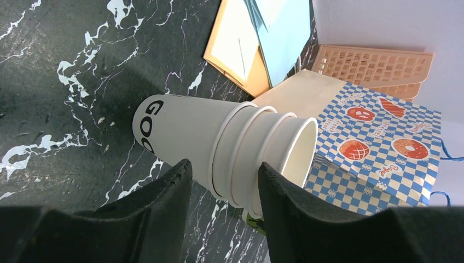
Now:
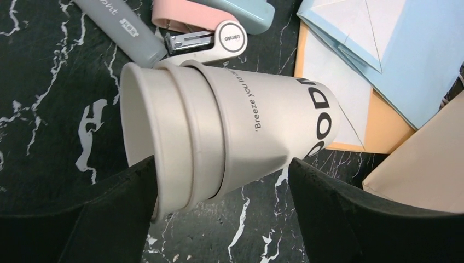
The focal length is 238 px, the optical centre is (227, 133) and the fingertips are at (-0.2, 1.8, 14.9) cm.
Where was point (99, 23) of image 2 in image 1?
out of view
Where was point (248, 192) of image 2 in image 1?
[170, 84]
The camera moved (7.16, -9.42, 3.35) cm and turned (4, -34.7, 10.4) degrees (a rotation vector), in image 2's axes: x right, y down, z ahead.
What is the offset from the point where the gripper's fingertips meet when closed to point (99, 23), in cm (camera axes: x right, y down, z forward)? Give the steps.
In image 1: out of view, so can't triangulate
Depth ≈ 15.2 cm
Right of the camera ≈ -8.3 cm
Down from the camera ≈ -7.2 cm
From the fingertips = (right, down, depth) − fingertips = (-8.3, -7.2, 15.2) − (-0.2, 1.8, 14.9) = (-8.1, -9.0, 0.3) cm
If I closed now, would that point be between the fingertips? no
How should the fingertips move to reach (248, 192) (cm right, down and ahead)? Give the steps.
In image 1: (170, 84)
Lens distortion: small
With the camera's turn undone = (170, 84) rotated by (-4, 34.7, -10.4) degrees = (312, 98)
Disparity in y = 98 − 192 = -94 px
Pixels from centre = 98 − 133 = -35 px
Depth = (focal length × move down − pixels from centre × move ahead) / disparity = (238 × (-9.42) − (-35) × 3.35) / (-94) = (-2241.96 − (-117.25)) / (-94) = -2124.71 / (-94) = 22.6 cm
Right of the camera = (x − centre x) × depth / focal length = (248 − 227) × 22.6 / 238 = 2.0 cm
Down from the camera = (y − centre y) × depth / focal length = (192 − 133) × 22.6 / 238 = 5.6 cm
From the fingertips = (right, down, depth) − fingertips = (2.0, 5.6, 22.6) − (-0.2, 1.8, 14.9) = (2.2, 3.8, 7.7) cm
If I closed now, would that point be between the fingertips? no
